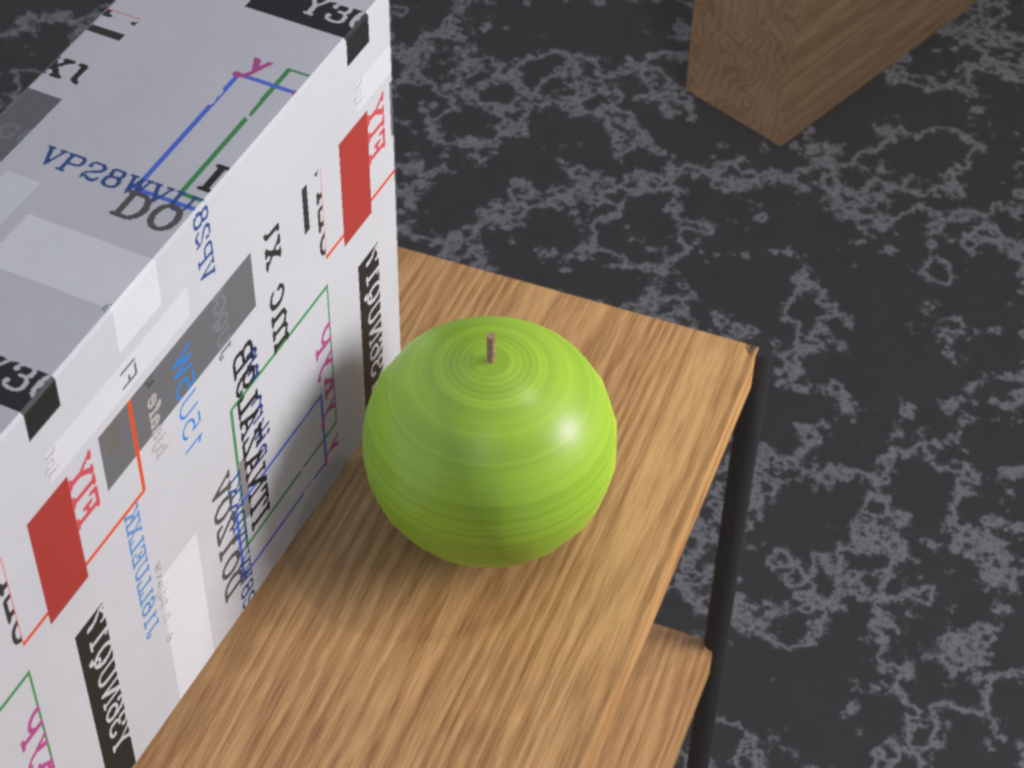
**What's the distance to point (729, 732) from the camera position (cm)? A rough figure will do. Digits only.**
186

**How distant is point (404, 437) from point (729, 732) (cm)? A rough figure will do. Digits only.**
132

**need distance point (307, 0) to point (75, 241)
(Unit: cm) A rough figure will do. Digits only.**
11

